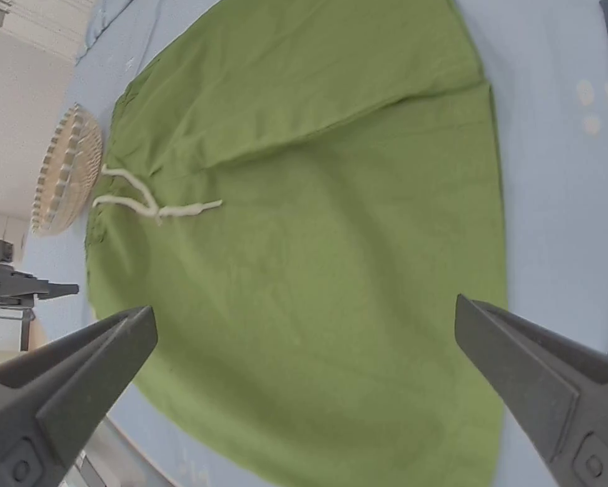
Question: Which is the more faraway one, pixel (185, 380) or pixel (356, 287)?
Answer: pixel (185, 380)

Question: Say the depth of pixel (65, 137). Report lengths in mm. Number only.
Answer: 588

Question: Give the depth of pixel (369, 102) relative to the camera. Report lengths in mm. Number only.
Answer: 183

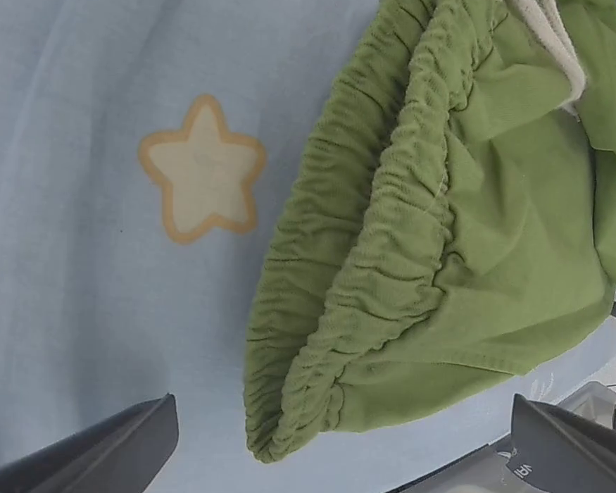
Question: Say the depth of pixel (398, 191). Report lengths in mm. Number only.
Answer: 85

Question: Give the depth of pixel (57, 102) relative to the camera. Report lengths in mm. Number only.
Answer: 72

